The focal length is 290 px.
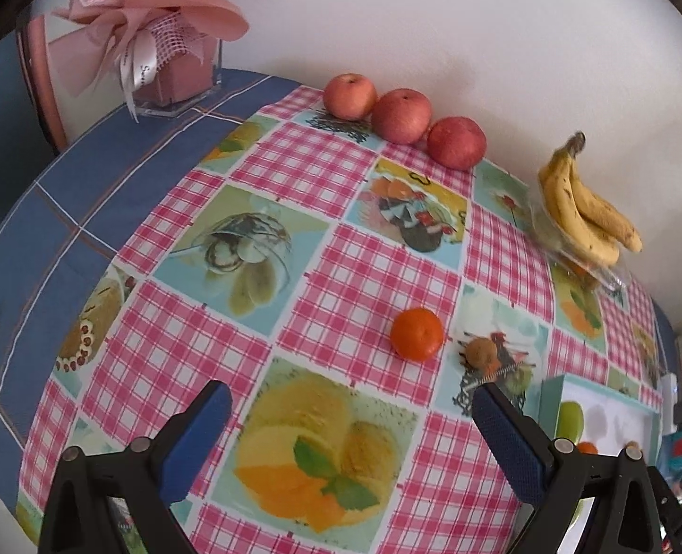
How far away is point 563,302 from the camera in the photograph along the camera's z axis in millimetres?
265

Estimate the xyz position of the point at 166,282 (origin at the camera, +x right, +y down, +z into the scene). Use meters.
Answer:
(-0.140, 0.002, 0.203)

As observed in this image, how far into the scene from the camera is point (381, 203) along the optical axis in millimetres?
277

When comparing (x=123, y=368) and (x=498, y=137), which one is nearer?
(x=123, y=368)

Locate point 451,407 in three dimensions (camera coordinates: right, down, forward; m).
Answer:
(0.086, 0.100, 0.196)

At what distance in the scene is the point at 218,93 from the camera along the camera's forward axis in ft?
1.163

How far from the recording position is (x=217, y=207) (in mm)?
246

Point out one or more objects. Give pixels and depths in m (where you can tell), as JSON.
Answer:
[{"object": "orange tangerine", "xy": [416, 334], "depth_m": 0.189}, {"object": "clear box", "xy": [174, 49]}, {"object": "small brown fruit", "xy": [481, 352], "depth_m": 0.202}]

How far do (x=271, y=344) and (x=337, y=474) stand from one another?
0.336 feet

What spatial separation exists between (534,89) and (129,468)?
0.500m

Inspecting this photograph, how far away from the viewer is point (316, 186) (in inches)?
10.78

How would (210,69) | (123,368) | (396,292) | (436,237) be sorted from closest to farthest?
(123,368) < (396,292) < (436,237) < (210,69)

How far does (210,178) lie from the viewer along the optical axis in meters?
0.261

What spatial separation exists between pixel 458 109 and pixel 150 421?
502 millimetres

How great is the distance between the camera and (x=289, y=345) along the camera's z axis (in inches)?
7.83

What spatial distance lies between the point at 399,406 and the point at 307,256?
138 millimetres

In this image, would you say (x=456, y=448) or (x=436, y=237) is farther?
(x=436, y=237)

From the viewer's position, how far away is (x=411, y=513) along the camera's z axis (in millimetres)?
151
